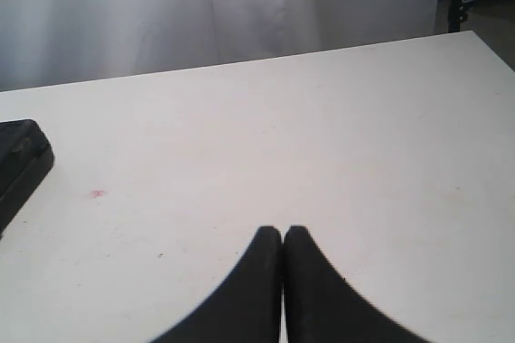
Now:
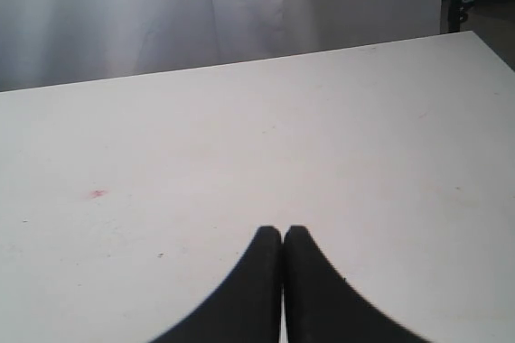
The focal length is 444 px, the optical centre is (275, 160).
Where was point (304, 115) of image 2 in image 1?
[305, 114]
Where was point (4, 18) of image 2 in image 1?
[4, 18]
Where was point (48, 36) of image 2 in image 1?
[47, 36]
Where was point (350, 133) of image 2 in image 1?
[350, 132]
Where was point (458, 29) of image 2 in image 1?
[458, 29]
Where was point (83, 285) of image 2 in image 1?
[82, 286]
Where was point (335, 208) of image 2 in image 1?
[335, 208]
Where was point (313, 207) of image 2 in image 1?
[313, 207]
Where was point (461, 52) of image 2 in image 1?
[461, 52]
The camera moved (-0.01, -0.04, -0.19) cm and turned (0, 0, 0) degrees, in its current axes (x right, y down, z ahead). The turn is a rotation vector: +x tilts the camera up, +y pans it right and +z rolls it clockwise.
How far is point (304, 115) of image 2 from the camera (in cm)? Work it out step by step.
In image 1: (305, 114)
Lens distortion: small
With the camera's turn undone = (305, 114) rotated by (0, 0, 0) degrees = (305, 114)
Disparity in x = 305 - 304 = 1 px, too small to triangulate
Depth: about 52.7 cm
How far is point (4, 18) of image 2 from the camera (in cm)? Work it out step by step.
In image 1: (4, 18)
Lens distortion: small
With the camera's turn undone = (4, 18) rotated by (0, 0, 0) degrees = (4, 18)
Disparity in x = 4 - 4 = 0 px, too small to triangulate
Depth: about 80.3 cm
